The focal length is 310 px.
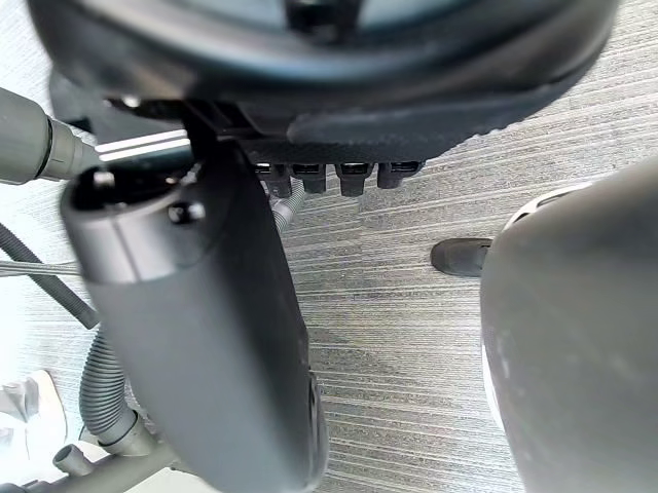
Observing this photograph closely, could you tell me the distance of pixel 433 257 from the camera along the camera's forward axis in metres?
0.568

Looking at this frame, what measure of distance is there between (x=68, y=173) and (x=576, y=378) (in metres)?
0.428

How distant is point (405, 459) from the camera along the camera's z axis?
585 mm

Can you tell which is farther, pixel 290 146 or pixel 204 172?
pixel 290 146

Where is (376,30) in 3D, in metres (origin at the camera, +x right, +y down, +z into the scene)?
(0.005, -0.028, 0.040)

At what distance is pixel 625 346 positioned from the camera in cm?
10.6

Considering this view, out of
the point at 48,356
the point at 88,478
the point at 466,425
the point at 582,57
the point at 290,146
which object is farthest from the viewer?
the point at 48,356

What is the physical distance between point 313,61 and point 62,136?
0.381 metres

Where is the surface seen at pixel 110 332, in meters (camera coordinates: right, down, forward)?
(-0.036, 0.013, 0.050)

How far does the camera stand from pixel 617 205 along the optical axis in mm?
120

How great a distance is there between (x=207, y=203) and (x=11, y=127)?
14.08 inches

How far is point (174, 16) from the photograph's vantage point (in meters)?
0.037

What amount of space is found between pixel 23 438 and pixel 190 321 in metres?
1.444

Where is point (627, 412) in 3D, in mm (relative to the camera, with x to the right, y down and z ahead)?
(101, 56, 104)

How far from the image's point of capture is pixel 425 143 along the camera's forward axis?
71 millimetres

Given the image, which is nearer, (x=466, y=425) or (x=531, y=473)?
(x=531, y=473)

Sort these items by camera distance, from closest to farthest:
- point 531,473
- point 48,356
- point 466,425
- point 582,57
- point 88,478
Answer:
point 582,57
point 531,473
point 88,478
point 466,425
point 48,356

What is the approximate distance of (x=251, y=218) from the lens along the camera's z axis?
0.197 feet

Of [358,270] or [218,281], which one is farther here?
[358,270]

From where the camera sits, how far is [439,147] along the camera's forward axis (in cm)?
7.5

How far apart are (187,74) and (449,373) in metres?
0.615

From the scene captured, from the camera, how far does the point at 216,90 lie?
0.046 metres

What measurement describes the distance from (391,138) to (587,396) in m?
0.120
